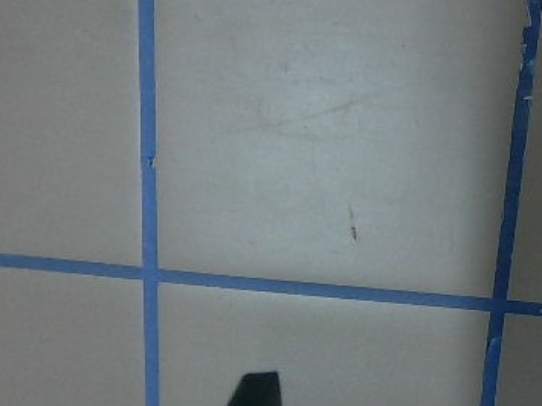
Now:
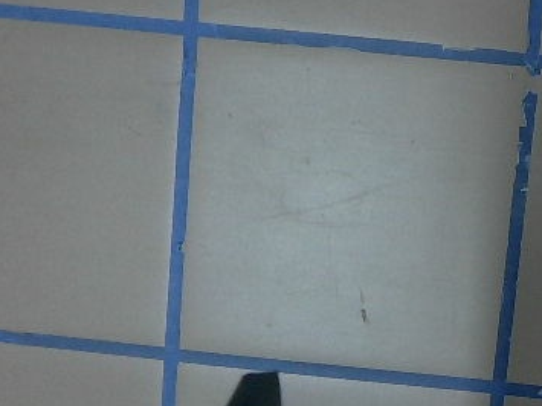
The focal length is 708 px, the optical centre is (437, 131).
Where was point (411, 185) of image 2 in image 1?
[402, 93]
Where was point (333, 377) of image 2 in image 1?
[323, 296]
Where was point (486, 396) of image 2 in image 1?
[485, 313]
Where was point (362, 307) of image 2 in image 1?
[352, 224]
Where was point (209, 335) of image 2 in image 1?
[189, 254]
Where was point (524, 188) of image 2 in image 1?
[527, 96]
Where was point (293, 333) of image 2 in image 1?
[279, 252]
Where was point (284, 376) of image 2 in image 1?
[272, 297]
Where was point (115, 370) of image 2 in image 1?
[91, 290]
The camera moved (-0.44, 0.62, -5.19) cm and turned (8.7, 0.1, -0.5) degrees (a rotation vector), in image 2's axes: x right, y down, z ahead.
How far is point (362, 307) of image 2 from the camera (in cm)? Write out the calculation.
Same point in image 1: (352, 224)
Lens distortion: small
Corrected for the turn = (352, 224) rotated by (-8.7, -0.1, 0.5) degrees = (347, 336)
Shift in y = 336 − 307 = 29 px
Pixels from centre = 336 − 131 = 205 px
Depth = (focal length × move down − pixels from centre × move ahead) / shift = (708 × 0.62 − 205 × (-5.19)) / 29 = (438.96 − (-1063.95)) / 29 = 1502.91 / 29 = 51.8 cm
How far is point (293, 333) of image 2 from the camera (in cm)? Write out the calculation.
Same point in image 1: (279, 252)
Lens distortion: small
Corrected for the turn = (279, 252) rotated by (-8.7, -0.1, 0.5) degrees = (270, 365)
Shift in y = 365 − 333 = 32 px
Pixels from centre = 365 − 131 = 234 px
Depth = (focal length × move down − pixels from centre × move ahead) / shift = (708 × 0.62 − 234 × (-5.19)) / 32 = (438.96 − (-1214.46)) / 32 = 1653.42 / 32 = 51.7 cm
